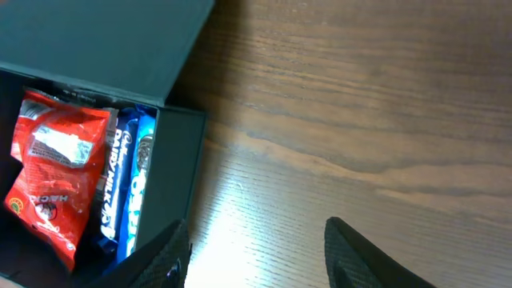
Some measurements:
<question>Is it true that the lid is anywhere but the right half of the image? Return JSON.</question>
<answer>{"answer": "yes"}</answer>
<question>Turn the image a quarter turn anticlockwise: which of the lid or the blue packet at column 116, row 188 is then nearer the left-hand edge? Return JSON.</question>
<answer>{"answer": "the lid"}</answer>
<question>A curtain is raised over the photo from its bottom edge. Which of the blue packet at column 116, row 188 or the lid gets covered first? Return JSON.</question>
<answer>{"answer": "the blue packet"}</answer>
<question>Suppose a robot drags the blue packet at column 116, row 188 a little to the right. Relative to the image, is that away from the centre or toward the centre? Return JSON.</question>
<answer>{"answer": "toward the centre"}</answer>
